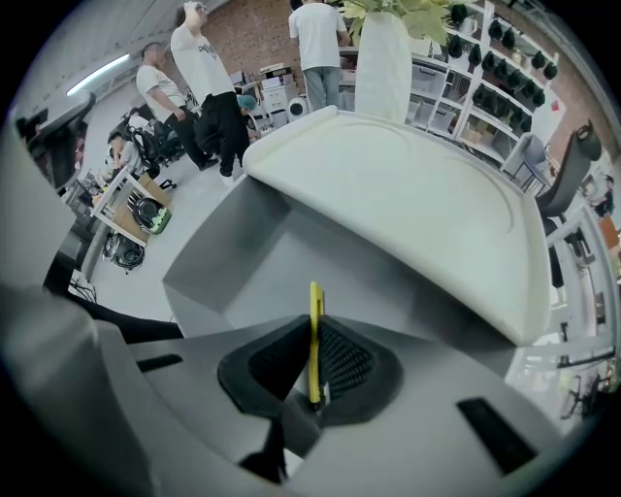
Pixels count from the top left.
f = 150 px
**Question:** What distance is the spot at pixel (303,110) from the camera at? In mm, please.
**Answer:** roughly 1600 mm

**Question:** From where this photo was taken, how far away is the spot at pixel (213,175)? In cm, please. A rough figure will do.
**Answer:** roughly 153 cm

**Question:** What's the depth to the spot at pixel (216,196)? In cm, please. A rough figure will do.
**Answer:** roughly 131 cm

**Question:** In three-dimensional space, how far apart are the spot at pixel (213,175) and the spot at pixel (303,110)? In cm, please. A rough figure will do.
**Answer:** roughly 150 cm

